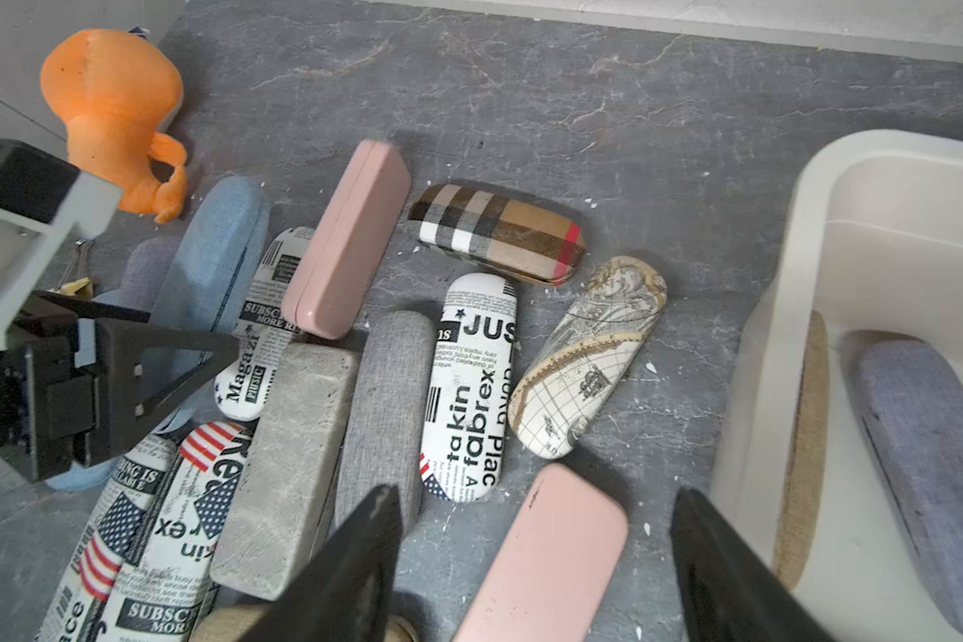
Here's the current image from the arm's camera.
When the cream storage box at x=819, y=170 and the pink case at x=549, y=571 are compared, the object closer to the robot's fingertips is the cream storage box.
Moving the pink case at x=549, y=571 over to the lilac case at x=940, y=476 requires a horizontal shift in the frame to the right.
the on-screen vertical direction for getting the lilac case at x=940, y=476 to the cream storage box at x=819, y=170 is up
